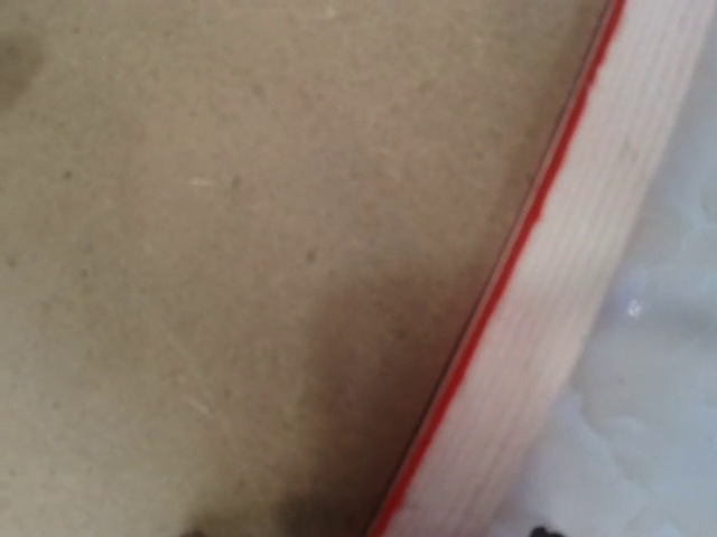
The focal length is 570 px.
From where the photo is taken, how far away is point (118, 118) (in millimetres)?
92

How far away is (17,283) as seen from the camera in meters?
0.093

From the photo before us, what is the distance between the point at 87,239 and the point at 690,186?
11.3cm

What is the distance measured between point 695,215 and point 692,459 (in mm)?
50

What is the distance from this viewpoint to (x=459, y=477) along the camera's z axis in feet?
0.280

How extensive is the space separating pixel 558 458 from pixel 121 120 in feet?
0.329

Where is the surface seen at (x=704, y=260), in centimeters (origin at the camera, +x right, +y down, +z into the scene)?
(7.0, -0.2, 10.2)

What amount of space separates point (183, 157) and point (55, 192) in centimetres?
2.4

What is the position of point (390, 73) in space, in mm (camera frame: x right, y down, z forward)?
(6, -32, 92)

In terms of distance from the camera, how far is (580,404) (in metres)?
0.102

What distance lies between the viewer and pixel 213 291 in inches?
3.68

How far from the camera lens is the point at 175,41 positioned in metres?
0.092

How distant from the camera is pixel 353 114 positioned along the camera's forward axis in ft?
0.302

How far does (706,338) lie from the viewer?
10.3 centimetres

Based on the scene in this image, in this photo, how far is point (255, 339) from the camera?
94 mm

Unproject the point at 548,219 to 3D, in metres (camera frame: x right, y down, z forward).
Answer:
(0.030, -0.007, 0.084)

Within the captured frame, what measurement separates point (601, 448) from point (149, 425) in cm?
8.4

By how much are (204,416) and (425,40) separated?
0.074 m
